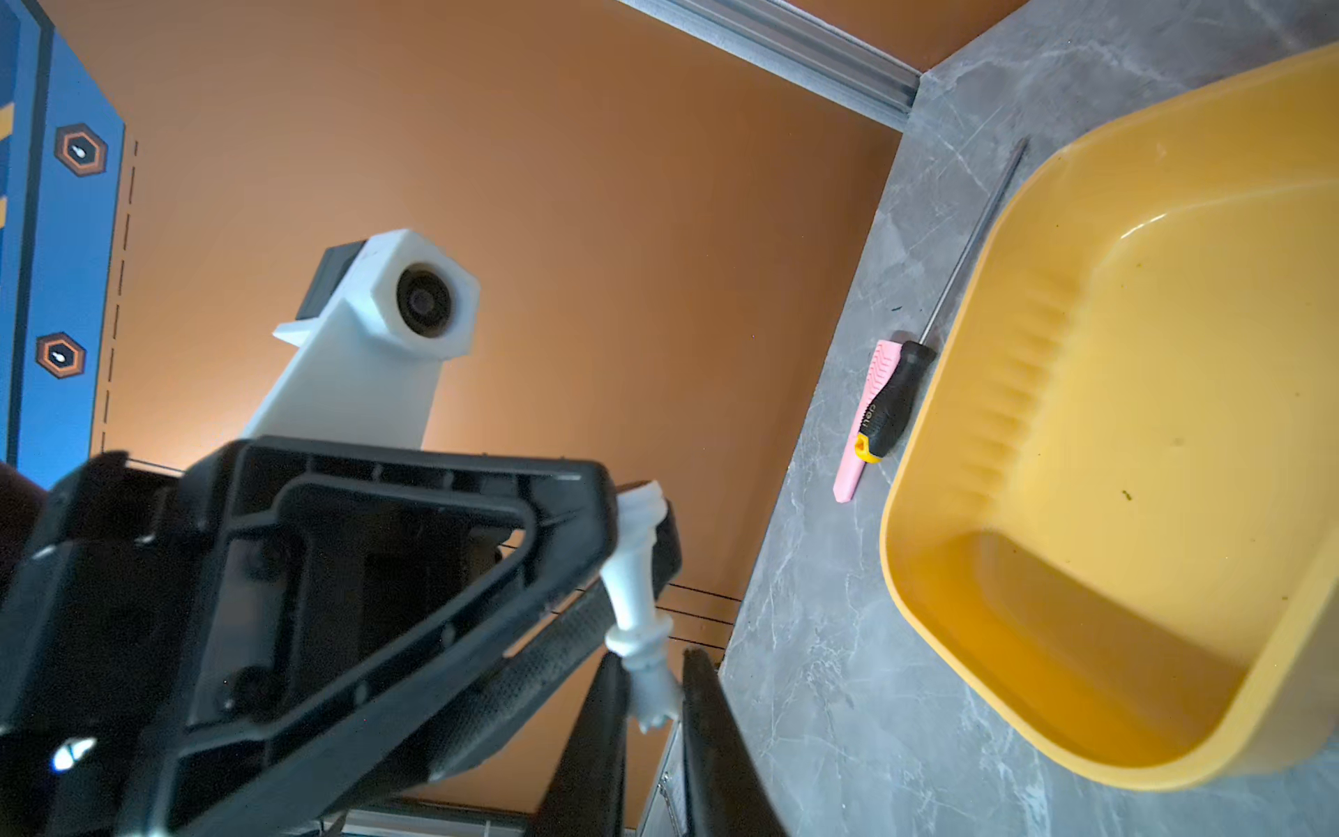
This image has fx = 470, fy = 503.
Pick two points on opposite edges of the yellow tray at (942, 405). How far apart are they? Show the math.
Actual size ≈ 25.2 cm
Edges: (1109, 123), (1109, 786)
Size in pixels = 786 − 123 = 663 px
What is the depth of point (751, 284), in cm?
57.1
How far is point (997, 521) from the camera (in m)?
0.282
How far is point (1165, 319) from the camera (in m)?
0.228
